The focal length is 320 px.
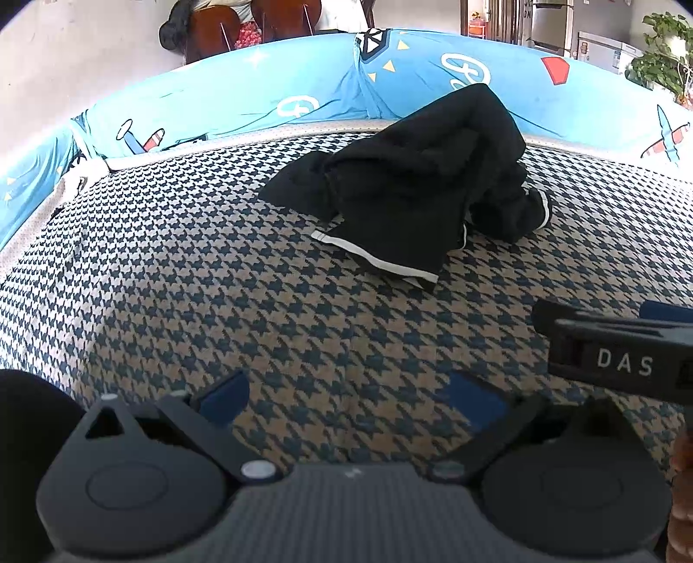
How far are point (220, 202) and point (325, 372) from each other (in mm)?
283

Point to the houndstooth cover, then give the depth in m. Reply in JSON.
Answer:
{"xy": [217, 277], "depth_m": 0.292}

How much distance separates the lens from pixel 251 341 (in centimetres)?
24.0

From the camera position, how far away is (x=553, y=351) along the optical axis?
0.318 feet

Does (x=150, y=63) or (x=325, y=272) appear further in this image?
(x=150, y=63)

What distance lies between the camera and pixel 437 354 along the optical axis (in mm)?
220

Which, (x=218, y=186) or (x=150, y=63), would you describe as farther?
(x=150, y=63)

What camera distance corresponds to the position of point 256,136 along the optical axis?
19.43 inches

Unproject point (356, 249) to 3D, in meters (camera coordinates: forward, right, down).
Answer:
(0.265, 0.003, -0.040)

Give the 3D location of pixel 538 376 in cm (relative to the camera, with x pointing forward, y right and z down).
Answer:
(19.7, 13.0, 5.5)

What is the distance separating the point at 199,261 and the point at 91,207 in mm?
364

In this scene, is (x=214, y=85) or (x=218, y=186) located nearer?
(x=218, y=186)

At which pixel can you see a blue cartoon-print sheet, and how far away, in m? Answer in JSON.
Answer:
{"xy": [269, 95], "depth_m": 0.473}

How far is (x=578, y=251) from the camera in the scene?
0.909ft

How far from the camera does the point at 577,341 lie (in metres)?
0.088

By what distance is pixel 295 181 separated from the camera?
0.341m

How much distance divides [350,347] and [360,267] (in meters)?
0.083

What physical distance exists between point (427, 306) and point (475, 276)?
0.185 ft

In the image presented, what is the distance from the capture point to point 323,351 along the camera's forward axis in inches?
9.03
